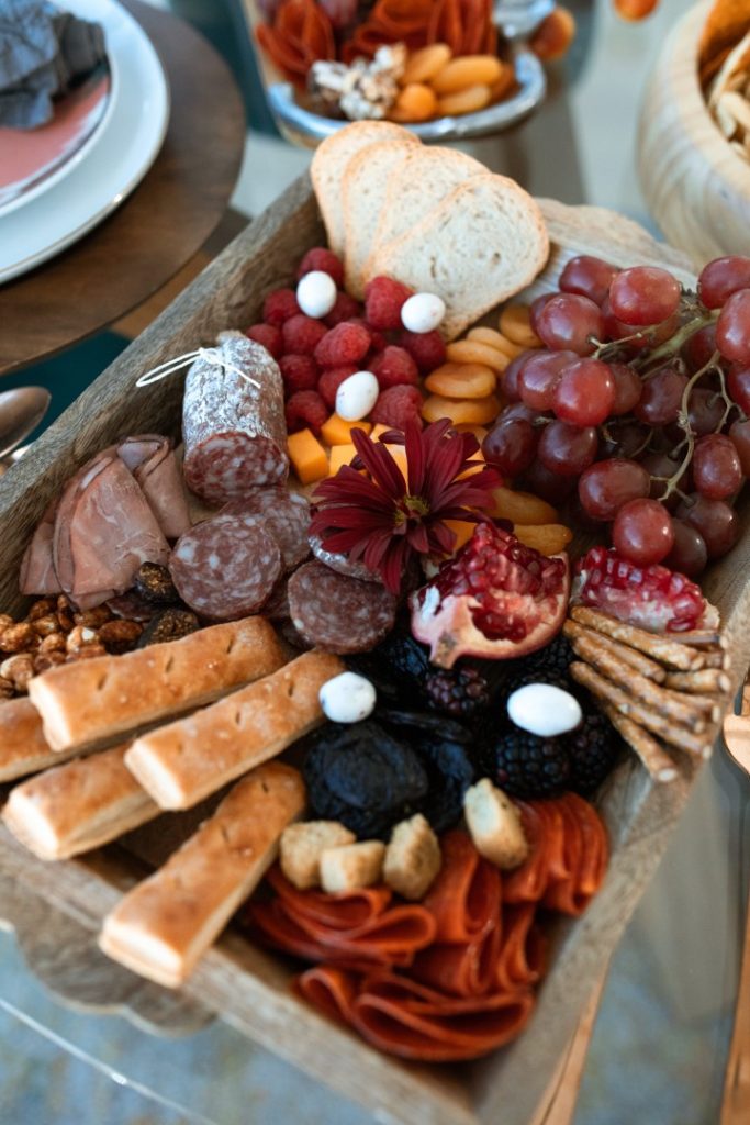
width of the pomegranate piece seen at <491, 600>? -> 7.4 centimetres
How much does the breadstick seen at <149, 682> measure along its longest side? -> 10.3 centimetres
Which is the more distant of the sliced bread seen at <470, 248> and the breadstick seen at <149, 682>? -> the sliced bread
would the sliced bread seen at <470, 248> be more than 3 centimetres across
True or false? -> true
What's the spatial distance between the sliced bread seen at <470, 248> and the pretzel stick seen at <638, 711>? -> 28.1 centimetres
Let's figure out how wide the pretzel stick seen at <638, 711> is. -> 0.7 centimetres
